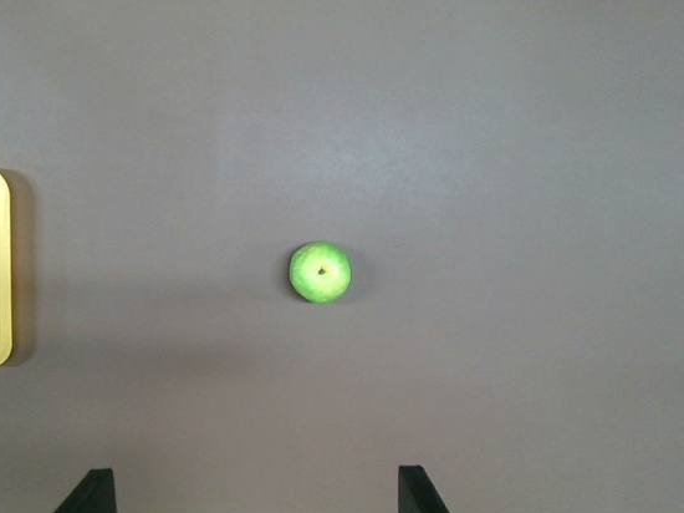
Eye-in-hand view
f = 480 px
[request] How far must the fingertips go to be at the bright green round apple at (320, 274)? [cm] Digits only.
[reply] 43.5
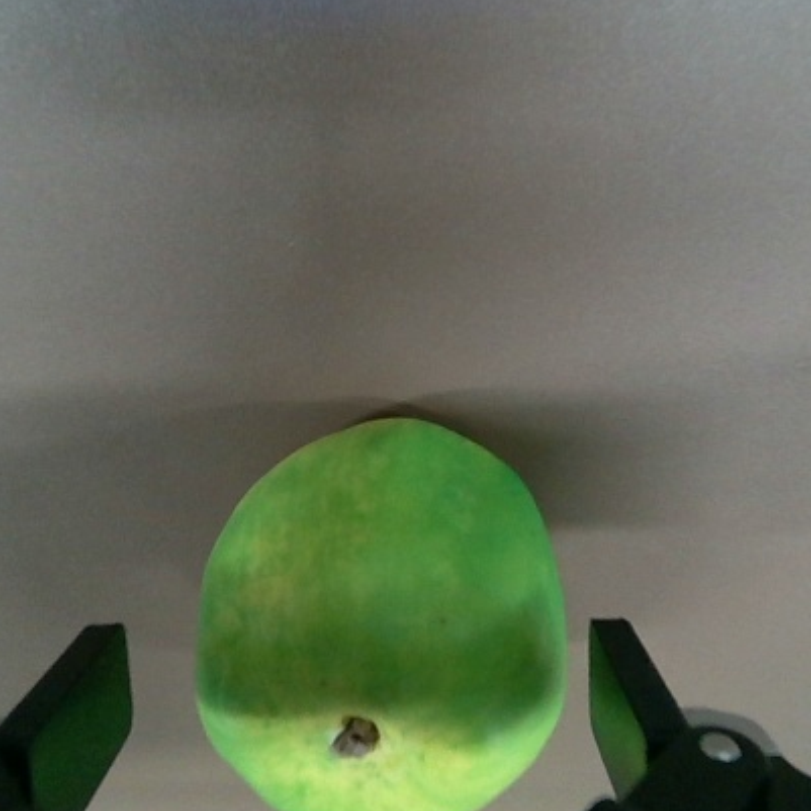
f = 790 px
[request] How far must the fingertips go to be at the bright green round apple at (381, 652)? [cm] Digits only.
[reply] 2.9
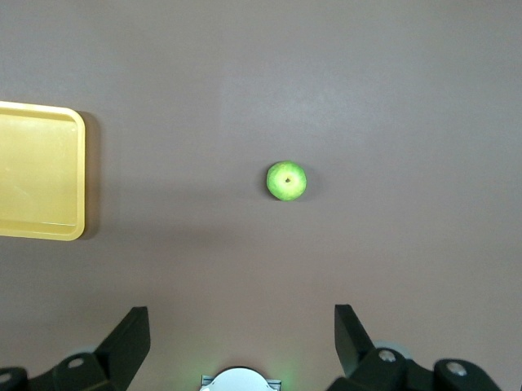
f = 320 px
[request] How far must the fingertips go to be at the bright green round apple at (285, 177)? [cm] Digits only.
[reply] 44.0
